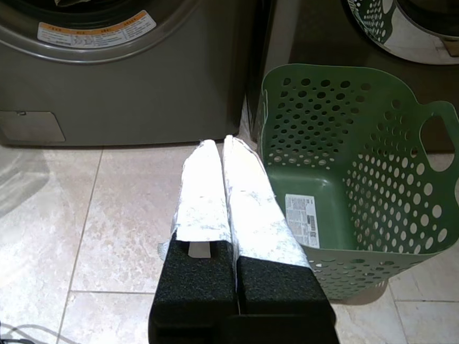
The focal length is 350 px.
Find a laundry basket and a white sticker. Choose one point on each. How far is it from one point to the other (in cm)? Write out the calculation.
Laundry basket: pixel (368, 203), depth ≈ 71.9 cm
White sticker: pixel (97, 38), depth ≈ 69.3 cm
Offset in the image plane ≈ 65.4 cm
Depth offset = 71.9 - 69.3 = 2.6 cm
Total distance = √(offset in the image plane² + depth offset²) = √(65.4² + 2.6²) = 65.5 cm
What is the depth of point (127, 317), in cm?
67.1
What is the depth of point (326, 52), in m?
0.69
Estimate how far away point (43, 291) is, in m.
0.70
